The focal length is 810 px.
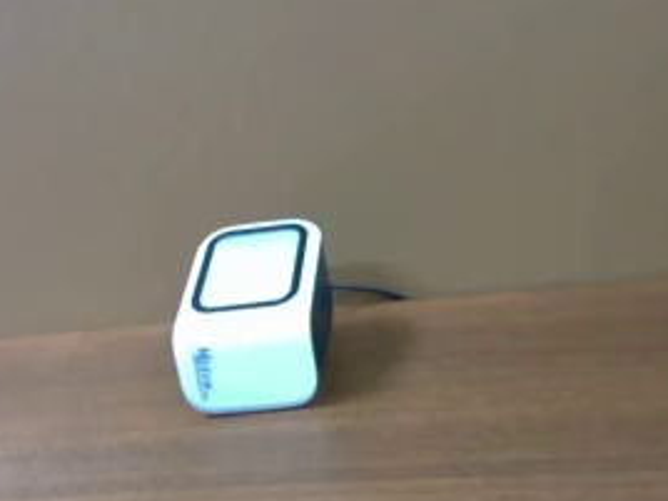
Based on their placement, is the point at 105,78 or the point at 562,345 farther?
the point at 105,78

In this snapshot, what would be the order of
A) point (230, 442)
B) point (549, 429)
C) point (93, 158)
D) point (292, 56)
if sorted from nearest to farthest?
point (549, 429), point (230, 442), point (292, 56), point (93, 158)

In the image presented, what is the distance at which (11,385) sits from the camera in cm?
63.8

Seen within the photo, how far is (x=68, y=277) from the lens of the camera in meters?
0.71

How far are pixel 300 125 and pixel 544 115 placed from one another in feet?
0.59

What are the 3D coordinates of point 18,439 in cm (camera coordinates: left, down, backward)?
(20.4, 12.5, -55.4)

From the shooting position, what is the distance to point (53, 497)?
479 millimetres

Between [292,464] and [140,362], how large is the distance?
213 millimetres

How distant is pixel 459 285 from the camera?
635 mm

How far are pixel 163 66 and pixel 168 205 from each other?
0.350 feet

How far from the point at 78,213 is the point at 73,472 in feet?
0.81

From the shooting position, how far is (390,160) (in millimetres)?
610

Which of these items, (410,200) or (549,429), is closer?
(549,429)

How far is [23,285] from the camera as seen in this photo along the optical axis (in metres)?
0.72

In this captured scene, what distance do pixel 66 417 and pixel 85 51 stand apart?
0.866 feet

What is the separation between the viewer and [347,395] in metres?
0.52

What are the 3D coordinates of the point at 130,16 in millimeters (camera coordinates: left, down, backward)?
(140, -164, -612)

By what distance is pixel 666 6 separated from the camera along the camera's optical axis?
0.53 m

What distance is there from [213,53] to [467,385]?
0.30 metres

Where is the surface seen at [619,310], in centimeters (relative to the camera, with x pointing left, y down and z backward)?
(-20.4, 4.2, -55.5)

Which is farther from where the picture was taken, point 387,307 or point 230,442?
point 387,307

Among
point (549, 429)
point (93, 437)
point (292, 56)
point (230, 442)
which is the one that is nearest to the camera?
point (549, 429)

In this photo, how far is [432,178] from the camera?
60.7 centimetres
